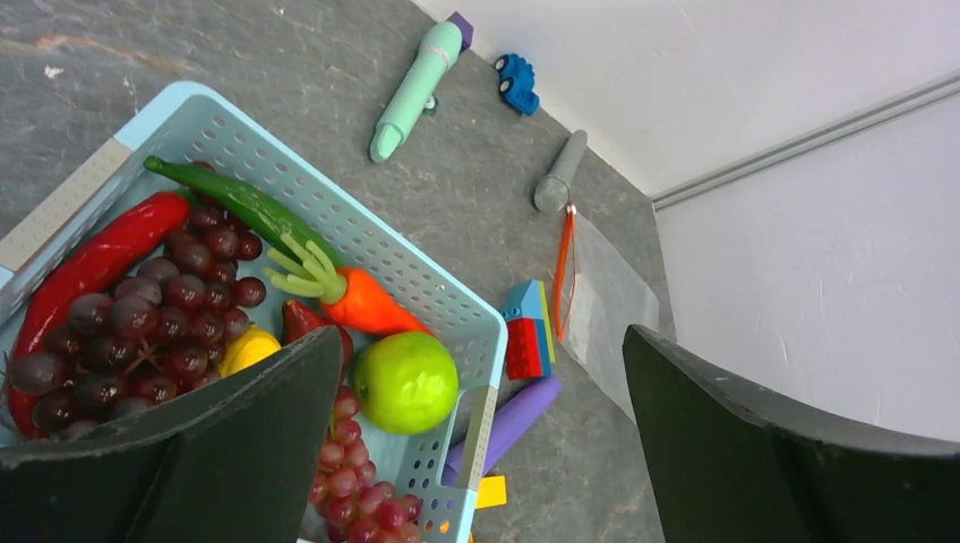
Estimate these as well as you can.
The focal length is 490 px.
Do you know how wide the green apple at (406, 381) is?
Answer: about 7.3 cm
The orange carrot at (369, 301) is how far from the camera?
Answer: about 35.2 cm
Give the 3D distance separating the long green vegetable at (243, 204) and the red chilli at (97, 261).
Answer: about 8.2 cm
